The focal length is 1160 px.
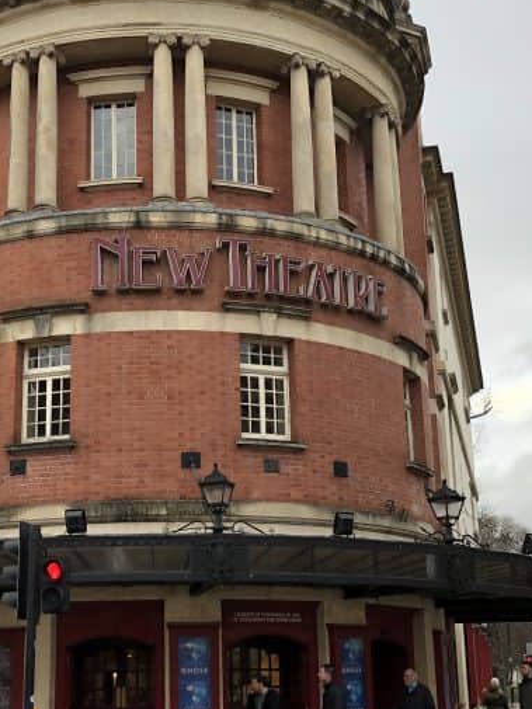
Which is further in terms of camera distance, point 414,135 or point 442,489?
point 414,135

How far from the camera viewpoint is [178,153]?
844 inches

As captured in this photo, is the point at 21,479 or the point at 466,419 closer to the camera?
the point at 21,479

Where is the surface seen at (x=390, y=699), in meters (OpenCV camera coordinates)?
(2.35, 6.52, 21.92)

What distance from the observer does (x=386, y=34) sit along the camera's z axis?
23916 millimetres

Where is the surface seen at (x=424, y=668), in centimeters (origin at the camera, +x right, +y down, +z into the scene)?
(299, 595, 2204)

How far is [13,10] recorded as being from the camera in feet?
71.9

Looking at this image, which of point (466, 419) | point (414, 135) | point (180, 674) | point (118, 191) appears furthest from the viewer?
point (466, 419)

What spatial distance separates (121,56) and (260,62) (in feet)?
8.79

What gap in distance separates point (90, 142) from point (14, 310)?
3.96 meters

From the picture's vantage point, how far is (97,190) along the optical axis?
21.3 metres

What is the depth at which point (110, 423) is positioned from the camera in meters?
19.1

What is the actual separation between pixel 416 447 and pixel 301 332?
179 inches

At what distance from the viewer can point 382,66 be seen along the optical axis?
24.5 meters

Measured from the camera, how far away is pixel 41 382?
65.5ft

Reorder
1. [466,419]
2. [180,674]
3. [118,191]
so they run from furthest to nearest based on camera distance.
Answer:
1. [466,419]
2. [118,191]
3. [180,674]

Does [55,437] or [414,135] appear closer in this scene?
[55,437]

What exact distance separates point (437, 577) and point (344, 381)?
402 cm

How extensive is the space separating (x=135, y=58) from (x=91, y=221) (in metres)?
3.89

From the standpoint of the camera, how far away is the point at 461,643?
118 ft

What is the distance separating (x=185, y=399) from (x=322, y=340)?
2.88m

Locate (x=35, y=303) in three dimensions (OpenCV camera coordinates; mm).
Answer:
(-4011, -884, 19974)

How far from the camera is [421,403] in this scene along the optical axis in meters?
23.8
